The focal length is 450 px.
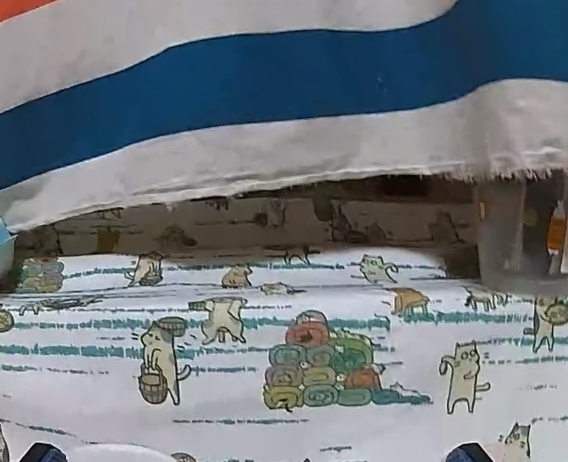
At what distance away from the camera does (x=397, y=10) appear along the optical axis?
306 mm

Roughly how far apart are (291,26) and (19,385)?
313mm

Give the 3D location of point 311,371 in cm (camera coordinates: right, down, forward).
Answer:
(1.8, 8.6, 27.0)

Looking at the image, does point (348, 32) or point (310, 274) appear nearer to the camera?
point (348, 32)

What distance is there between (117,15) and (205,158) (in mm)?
142

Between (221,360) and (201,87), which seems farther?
(201,87)

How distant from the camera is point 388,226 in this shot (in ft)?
1.420

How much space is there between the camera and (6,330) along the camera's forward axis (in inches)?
10.26

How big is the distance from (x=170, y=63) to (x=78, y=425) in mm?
260

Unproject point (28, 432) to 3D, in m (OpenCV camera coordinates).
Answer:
(-0.185, 0.139, 0.263)

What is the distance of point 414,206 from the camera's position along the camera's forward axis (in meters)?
0.441

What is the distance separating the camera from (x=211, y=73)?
0.969 feet

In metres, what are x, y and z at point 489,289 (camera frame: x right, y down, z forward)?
(0.147, 0.036, 0.298)

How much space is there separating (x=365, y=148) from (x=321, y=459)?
0.219 metres

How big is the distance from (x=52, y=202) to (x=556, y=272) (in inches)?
15.52

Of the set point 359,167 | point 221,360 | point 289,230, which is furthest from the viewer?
point 289,230

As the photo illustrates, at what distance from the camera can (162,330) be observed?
0.869 ft

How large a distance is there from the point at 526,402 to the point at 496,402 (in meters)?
0.027

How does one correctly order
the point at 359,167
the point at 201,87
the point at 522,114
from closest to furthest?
1. the point at 522,114
2. the point at 201,87
3. the point at 359,167

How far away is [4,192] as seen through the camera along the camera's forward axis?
13.52 inches

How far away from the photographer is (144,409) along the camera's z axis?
264 mm

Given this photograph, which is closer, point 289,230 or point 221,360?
point 221,360

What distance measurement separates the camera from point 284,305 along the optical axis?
0.892 ft
